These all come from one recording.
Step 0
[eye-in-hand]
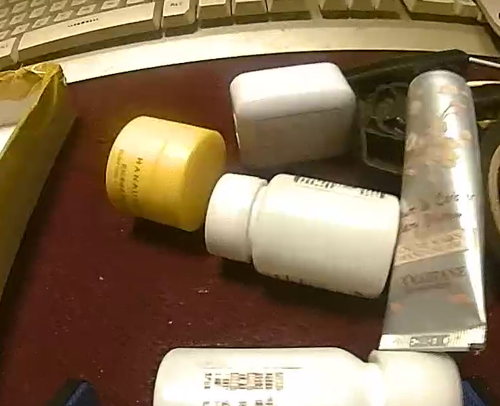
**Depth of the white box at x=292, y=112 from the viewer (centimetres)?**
15.8

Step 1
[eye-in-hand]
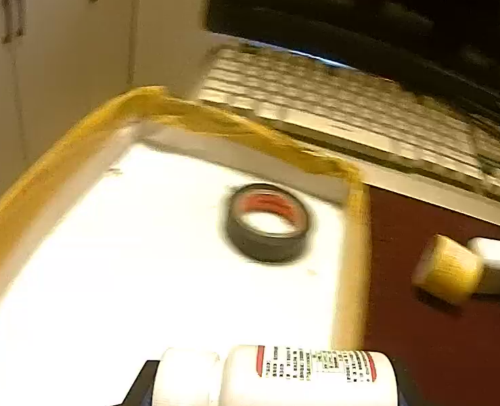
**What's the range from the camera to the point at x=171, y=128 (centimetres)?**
30.9

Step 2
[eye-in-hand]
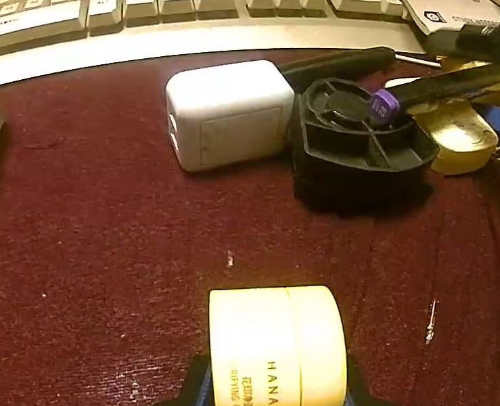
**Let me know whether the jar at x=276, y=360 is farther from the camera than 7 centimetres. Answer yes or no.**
yes

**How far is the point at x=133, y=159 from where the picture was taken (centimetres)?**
17.9

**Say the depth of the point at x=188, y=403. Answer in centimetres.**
9.1

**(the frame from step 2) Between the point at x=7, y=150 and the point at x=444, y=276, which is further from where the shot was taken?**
point at x=7, y=150

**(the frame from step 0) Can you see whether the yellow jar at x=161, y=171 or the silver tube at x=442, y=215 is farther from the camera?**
yellow jar

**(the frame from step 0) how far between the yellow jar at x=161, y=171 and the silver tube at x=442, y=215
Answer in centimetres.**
9.0

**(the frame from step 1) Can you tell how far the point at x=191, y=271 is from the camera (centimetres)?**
23.8

